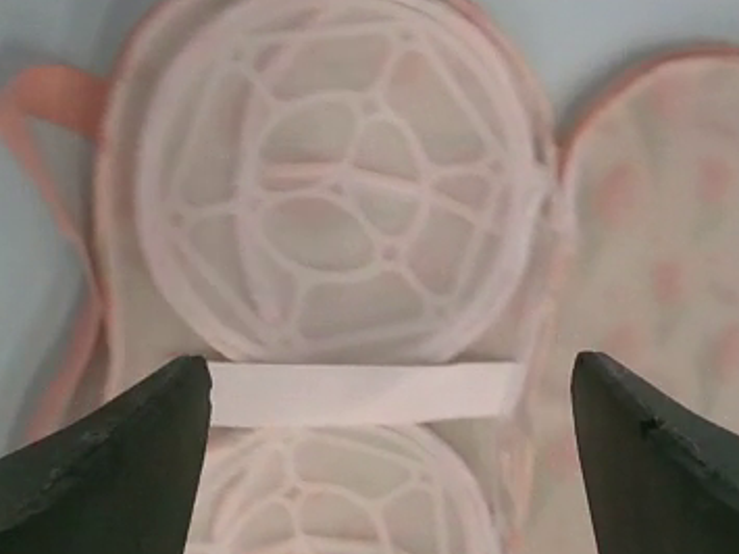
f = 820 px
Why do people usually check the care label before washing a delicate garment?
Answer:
It tells them which temperature and washing method won't damage the fabric.
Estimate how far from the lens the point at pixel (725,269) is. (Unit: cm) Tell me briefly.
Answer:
The camera is 37.5 centimeters from the point at pixel (725,269).
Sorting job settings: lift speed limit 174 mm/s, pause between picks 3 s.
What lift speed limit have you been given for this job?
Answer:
The lift speed limit is 174 mm/s.
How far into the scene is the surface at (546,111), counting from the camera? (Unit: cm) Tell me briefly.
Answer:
Estimated at 31.6 centimeters.
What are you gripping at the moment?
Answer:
Nothing, as far as can be seen.
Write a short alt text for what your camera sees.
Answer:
Two dark gripper fingers hover over a pale pink item with round, web-patterned panels and a white band.
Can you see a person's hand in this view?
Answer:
No, there's no hand.
